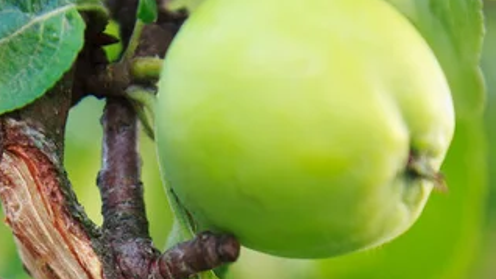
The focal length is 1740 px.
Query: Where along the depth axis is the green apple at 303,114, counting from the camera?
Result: 33.4 centimeters
